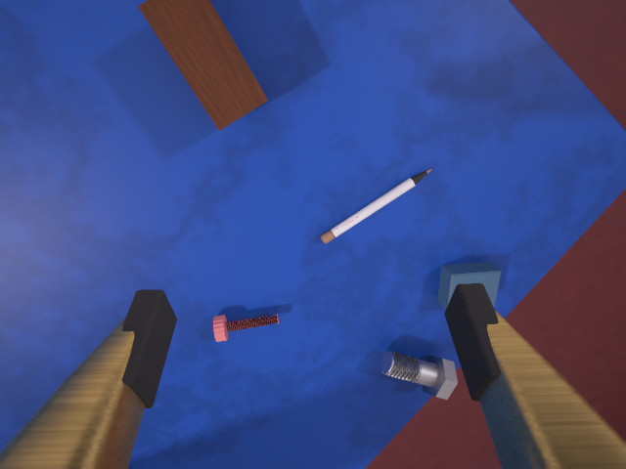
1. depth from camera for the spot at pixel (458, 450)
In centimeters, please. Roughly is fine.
Approx. 160 cm
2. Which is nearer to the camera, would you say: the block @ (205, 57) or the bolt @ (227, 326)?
The block
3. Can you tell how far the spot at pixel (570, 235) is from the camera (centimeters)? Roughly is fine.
Approx. 31 cm
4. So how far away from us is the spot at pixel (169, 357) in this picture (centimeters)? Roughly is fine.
Approx. 29 cm
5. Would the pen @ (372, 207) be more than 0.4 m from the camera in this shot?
No
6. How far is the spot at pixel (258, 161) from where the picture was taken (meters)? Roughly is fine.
Approx. 0.25 m
